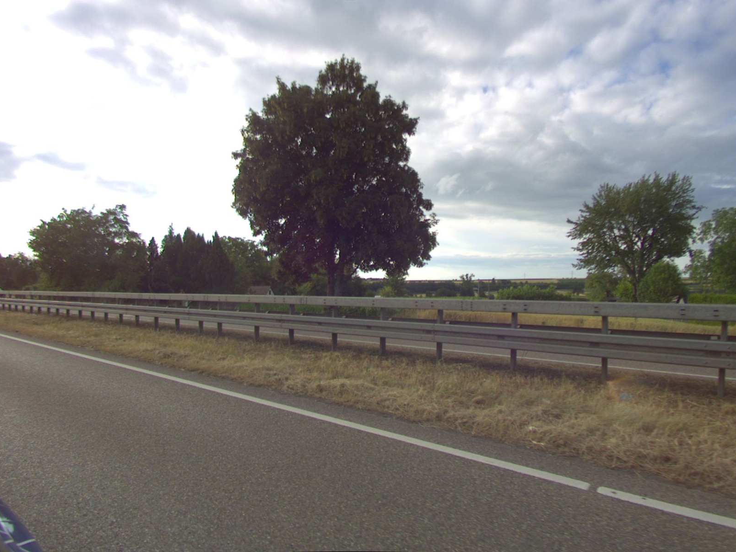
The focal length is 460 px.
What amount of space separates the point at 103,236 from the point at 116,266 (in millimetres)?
3411

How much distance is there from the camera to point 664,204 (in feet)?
162

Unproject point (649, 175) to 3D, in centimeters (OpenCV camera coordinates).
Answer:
(3044, -1058, 5085)

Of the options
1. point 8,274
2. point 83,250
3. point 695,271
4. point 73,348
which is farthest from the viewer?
point 8,274

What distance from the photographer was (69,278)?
53586 mm

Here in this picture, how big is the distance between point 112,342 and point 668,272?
42.9 meters

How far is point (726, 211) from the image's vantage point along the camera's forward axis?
54474 mm

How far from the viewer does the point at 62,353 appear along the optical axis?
9554 millimetres

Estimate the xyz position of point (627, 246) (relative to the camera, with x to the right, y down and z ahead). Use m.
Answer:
(31.33, -3.48, 56.70)

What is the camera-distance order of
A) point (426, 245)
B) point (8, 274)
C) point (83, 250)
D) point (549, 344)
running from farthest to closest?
point (8, 274) → point (83, 250) → point (426, 245) → point (549, 344)

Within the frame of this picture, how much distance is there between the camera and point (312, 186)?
22.1 m

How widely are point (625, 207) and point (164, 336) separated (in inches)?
2065

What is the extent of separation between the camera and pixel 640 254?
4882 centimetres

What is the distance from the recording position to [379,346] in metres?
10.3

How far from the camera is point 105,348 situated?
1007cm

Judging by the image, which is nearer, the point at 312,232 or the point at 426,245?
the point at 426,245

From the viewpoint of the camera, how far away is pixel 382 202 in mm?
22969

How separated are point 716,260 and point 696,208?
284 inches

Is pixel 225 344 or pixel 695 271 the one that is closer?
pixel 225 344

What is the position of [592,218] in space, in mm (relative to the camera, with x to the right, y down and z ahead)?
(25709, -6454, 53635)

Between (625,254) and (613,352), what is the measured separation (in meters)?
50.9

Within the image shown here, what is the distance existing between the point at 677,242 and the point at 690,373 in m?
48.6

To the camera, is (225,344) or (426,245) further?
(426,245)
